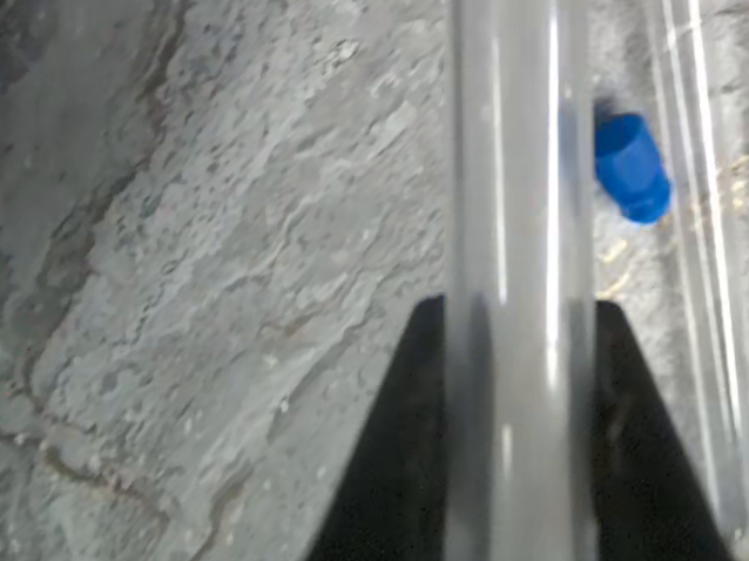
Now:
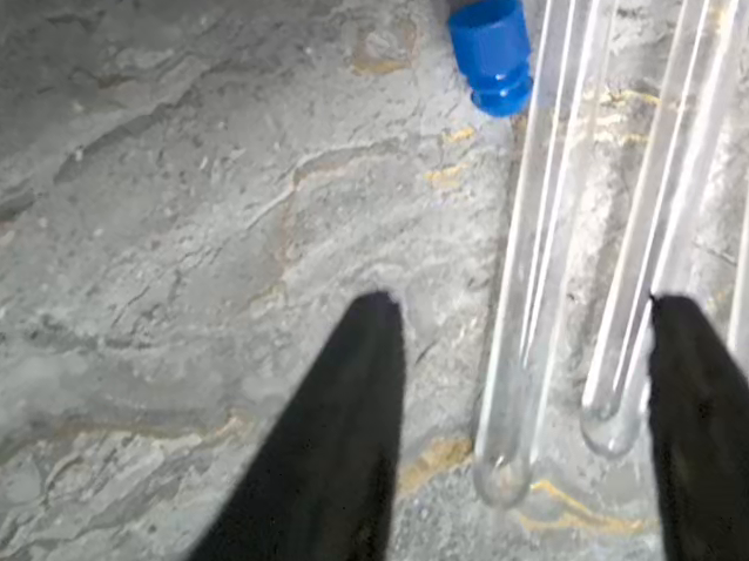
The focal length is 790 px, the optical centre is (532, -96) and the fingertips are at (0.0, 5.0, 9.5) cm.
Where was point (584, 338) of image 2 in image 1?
out of view
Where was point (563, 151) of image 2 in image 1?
[711, 231]
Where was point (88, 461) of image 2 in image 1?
out of view
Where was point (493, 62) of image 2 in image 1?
[636, 178]
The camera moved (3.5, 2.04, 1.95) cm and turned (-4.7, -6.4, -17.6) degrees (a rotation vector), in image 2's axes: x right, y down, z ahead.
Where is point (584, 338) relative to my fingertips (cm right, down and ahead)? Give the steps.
Match in image 1: out of view, so can't triangulate
Depth by eye ≈ 18.0 cm
Right of the camera ≈ 1.2 cm
Down from the camera ≈ 9.3 cm
Offset = (right, down, depth) - fingertips = (1.2, 9.3, 18.0) - (0.0, 5.0, 9.5) = (1.2, 4.3, 8.5) cm
If I closed now, would that point be between the fingertips? no
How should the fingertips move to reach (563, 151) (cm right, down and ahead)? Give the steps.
Match in image 1: (711, 231)
Lens distortion: small
Corrected for the turn = (711, 231) rotated by (4.7, 6.4, 17.6) degrees = (699, 216)
Parallax in x = 699 - 563 = 136 px
Pixels from centre = 699 - 532 = 167 px
Depth = (focal length × move right - pixels from centre × move ahead) / parallax = (790 × 3.5 - 167 × 1.95) / 136 = (2765 - 325.65) / 136 = 2439.35 / 136 = 17.9 cm
Right of the camera ≈ 0.7 cm
Down from the camera ≈ 5.3 cm
Offset = (right, down, depth) - fingertips = (0.7, 5.3, 17.9) - (0.0, 5.0, 9.5) = (0.7, 0.3, 8.4) cm
If I closed now, would that point be between the fingertips? no
